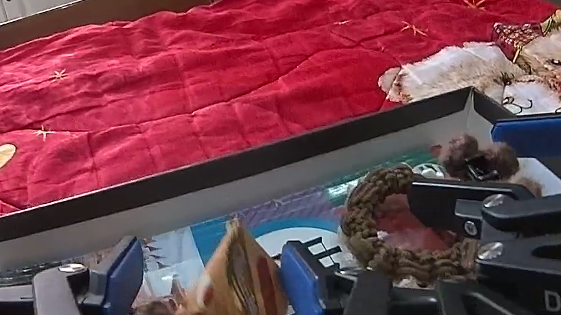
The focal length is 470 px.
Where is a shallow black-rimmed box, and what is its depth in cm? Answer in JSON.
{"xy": [81, 224], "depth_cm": 21.9}
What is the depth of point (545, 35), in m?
0.39
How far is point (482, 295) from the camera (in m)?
0.09
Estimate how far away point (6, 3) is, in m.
1.53
